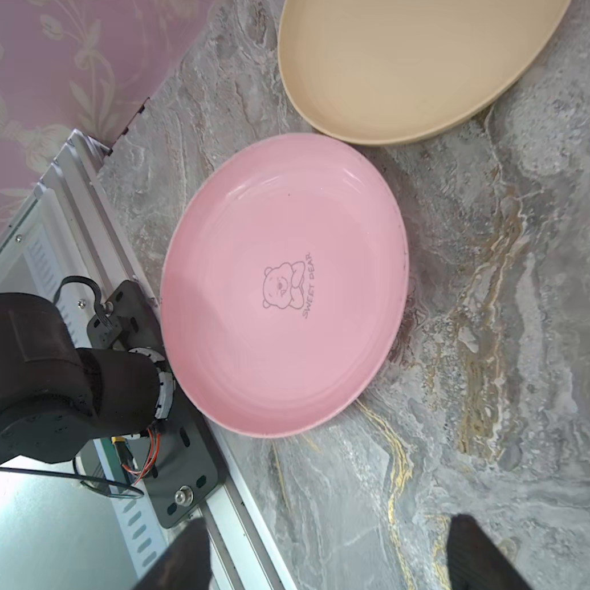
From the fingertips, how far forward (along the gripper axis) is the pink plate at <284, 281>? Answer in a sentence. The axial distance from the jaws to the pink plate at <284, 281> is 21.3 cm.
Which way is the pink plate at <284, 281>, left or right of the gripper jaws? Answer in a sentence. The side of the gripper that the pink plate at <284, 281> is on is the left.
